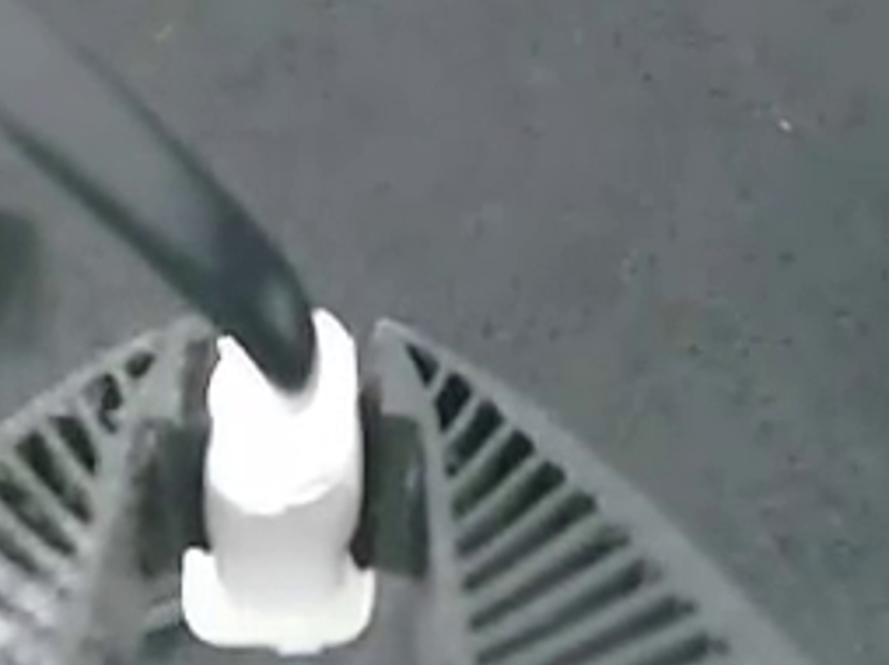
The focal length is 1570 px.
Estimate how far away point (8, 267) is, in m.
0.300
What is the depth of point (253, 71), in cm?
30.7
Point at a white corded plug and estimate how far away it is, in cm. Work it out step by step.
Location: (285, 523)
Endpoints: (204, 481), (365, 481)
Apparent size = 365 − 204 = 161 px
True size ≈ 1.2 cm
Depth = focal length × true size ÷ apparent size = 1570 × 1.2 ÷ 161 = 11.7 cm
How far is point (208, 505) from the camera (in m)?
0.121
